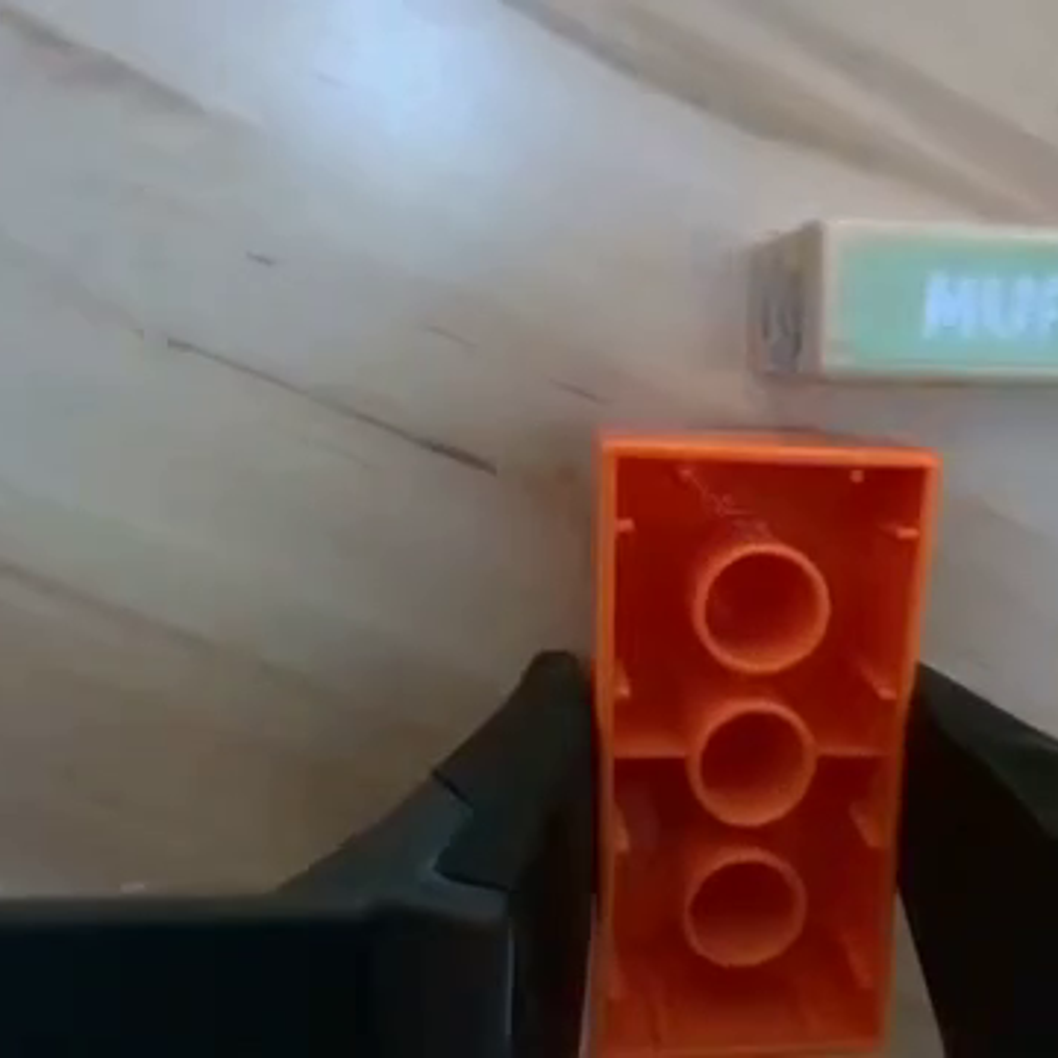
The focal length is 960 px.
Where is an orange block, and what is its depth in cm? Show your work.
Position in the image: (765, 530)
Edge pixels: (602, 744), (902, 746)
Apparent size = √((902 - 602)² + (746 - 744)²) = 300 px
True size ≈ 2.9 cm
Depth = focal length · true size / apparent size = 960 · 2.9 / 300 = 9.3 cm
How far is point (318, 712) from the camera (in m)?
0.112
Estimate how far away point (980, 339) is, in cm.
8.9
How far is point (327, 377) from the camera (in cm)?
10.5
